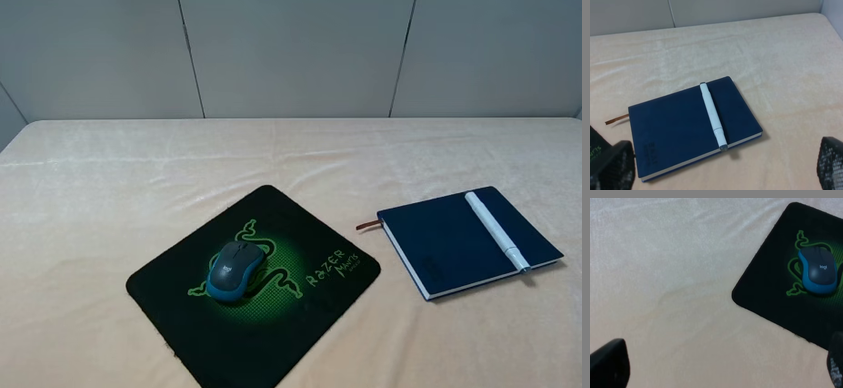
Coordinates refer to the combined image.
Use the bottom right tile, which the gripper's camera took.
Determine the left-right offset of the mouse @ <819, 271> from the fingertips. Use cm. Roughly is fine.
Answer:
right by 15
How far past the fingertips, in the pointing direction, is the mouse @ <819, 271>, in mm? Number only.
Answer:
252
